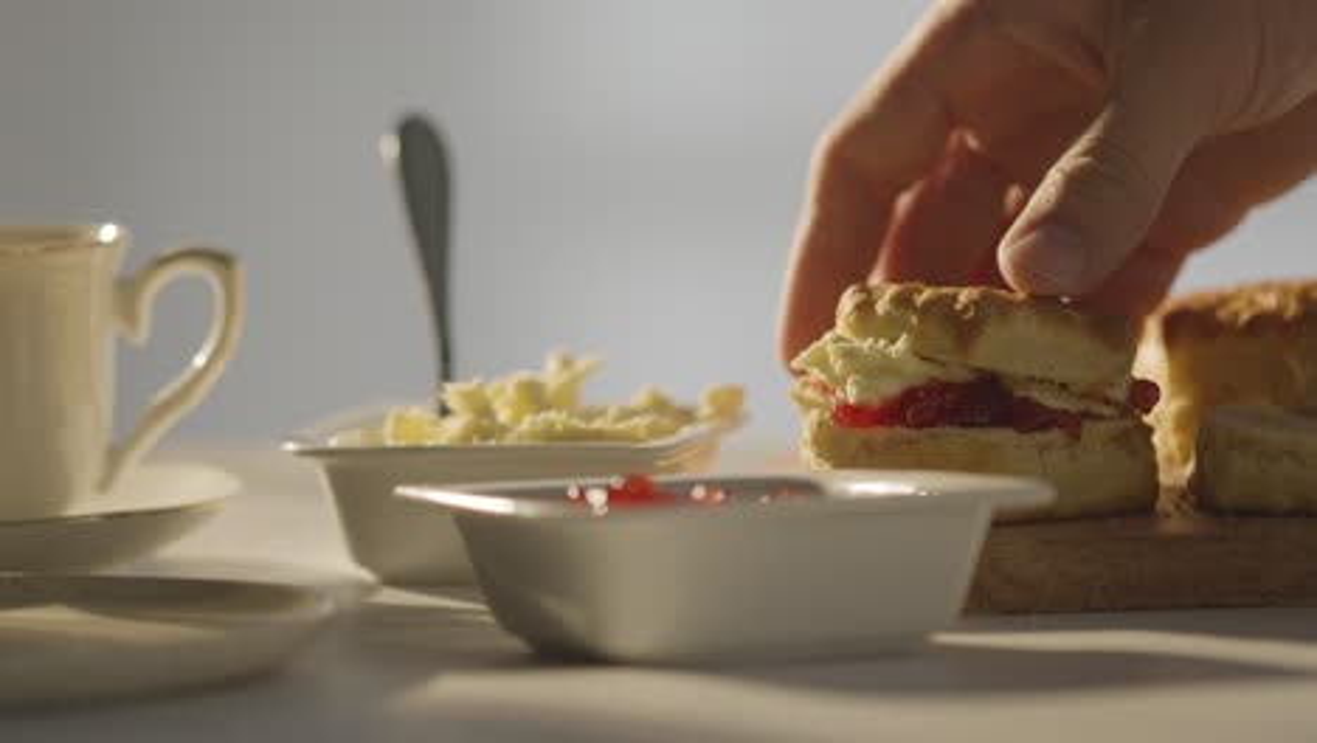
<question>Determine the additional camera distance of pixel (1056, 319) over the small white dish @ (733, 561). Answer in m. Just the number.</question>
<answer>0.092</answer>
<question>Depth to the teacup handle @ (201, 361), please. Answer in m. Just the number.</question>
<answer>0.745</answer>
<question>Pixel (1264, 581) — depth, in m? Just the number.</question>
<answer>0.650</answer>
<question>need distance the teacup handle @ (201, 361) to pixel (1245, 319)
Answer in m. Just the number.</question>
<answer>0.212</answer>
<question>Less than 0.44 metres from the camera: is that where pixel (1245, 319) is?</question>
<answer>No.</answer>
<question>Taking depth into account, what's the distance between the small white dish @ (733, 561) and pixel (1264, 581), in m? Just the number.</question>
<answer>0.126</answer>
